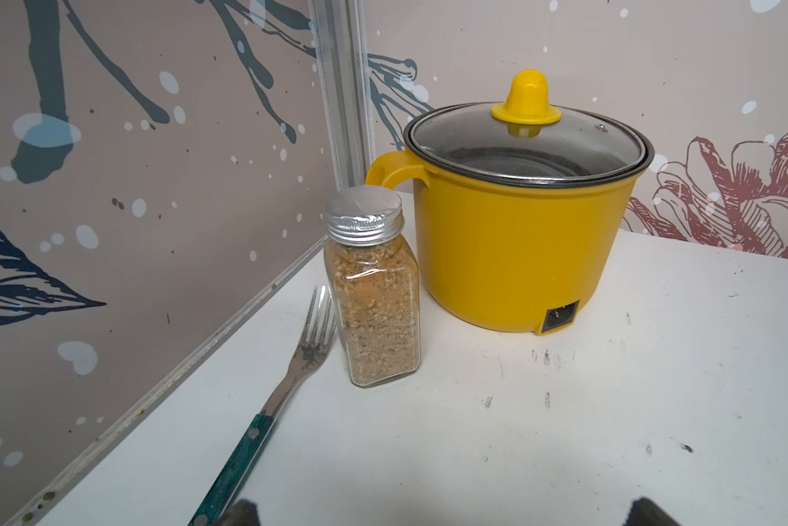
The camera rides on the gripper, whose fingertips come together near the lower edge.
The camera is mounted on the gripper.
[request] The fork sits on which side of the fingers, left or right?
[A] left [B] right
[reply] A
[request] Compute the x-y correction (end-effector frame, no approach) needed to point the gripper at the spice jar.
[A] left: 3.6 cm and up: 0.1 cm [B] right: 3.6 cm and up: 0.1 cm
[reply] A
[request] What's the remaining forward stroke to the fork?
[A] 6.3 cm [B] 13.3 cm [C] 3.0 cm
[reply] B
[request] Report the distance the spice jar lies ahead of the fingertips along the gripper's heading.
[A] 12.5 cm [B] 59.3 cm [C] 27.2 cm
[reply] A
